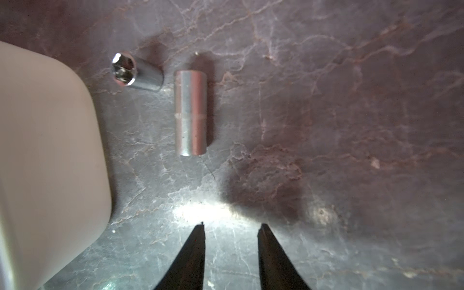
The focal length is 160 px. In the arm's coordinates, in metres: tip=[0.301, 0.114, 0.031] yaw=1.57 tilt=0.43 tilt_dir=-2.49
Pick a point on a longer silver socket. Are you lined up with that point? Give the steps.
Longer silver socket: at (191, 85)
Spot straight below the gripper: (238, 215)
Offset right in the picture ≈ -0.023 m
Offset up in the picture ≈ 0.080 m
Picture right, in the arm's axes = (cos(yaw), sin(yaw)) = (cos(1.57), sin(1.57)) = (0.001, 1.000)
Picture up, in the arm's axes = (-sin(yaw), cos(yaw)) = (-1.000, 0.001)
Move = offset right × picture right + offset up × picture up = -0.023 × (0.001, 1.000) + 0.080 × (-1.000, 0.001) = (-0.080, -0.023) m
Goal = tip + move = (0.301, 0.114) + (-0.080, -0.023) = (0.221, 0.091) m
Length of the move = √((-0.080)² + (-0.023)²) = 0.083 m
Lined up (within 0.02 m)? 0.083 ≥ 0.02, so no
